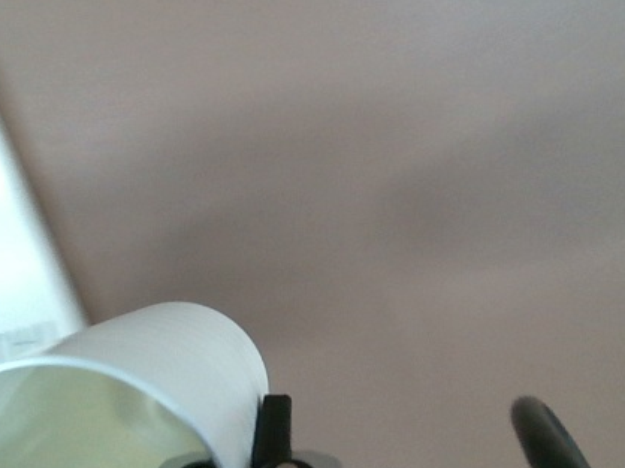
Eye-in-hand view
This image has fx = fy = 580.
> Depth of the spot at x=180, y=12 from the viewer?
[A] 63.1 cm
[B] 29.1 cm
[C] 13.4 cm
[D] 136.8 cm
[B]
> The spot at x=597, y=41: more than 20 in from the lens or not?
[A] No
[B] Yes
[A]
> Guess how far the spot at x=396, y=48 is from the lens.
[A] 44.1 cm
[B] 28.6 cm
[B]
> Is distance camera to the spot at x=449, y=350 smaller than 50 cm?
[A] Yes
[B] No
[A]
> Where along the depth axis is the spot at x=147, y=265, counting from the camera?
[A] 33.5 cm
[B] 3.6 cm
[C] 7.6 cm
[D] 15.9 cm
[A]
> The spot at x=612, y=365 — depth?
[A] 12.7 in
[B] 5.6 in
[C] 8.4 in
[A]
